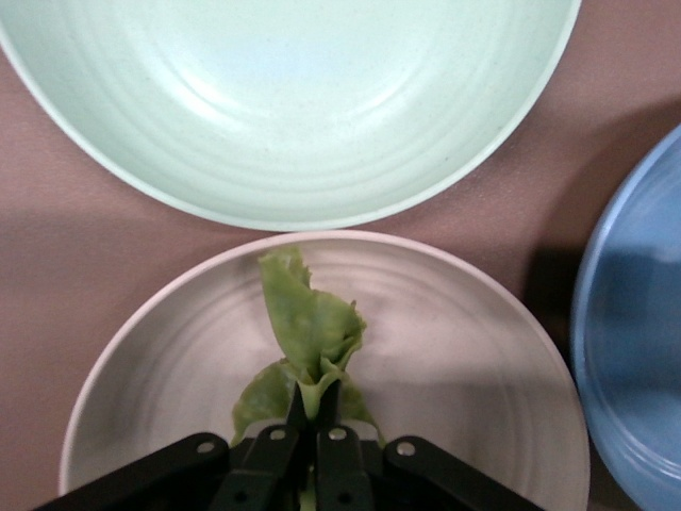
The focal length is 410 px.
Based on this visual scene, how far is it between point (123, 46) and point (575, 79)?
0.17 metres

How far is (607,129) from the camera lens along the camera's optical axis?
16.8cm

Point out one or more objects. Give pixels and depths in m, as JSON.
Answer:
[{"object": "blue plate", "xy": [638, 341], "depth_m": 0.172}, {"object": "green lettuce", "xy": [308, 326], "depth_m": 0.146}, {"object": "beige plate", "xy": [479, 362], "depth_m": 0.166}]

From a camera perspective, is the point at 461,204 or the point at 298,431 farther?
the point at 461,204

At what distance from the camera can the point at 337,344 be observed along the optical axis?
0.15m

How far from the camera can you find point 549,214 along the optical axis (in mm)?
171

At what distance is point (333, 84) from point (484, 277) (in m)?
0.09

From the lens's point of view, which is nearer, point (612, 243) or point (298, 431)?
point (298, 431)

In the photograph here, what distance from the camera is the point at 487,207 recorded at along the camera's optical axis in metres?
0.17

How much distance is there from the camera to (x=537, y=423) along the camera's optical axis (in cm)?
16.2

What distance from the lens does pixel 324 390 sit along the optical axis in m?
0.14

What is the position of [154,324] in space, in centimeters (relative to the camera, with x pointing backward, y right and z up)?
(-15.6, -7.2, -2.4)

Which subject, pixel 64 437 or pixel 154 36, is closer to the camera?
pixel 154 36

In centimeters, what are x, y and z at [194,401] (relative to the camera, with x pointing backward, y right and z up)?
(-16.8, -6.1, -5.8)

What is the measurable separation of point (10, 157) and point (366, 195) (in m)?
0.14

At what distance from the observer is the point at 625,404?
0.567 ft

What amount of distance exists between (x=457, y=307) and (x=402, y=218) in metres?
0.04

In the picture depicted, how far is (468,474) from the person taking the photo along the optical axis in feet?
0.33
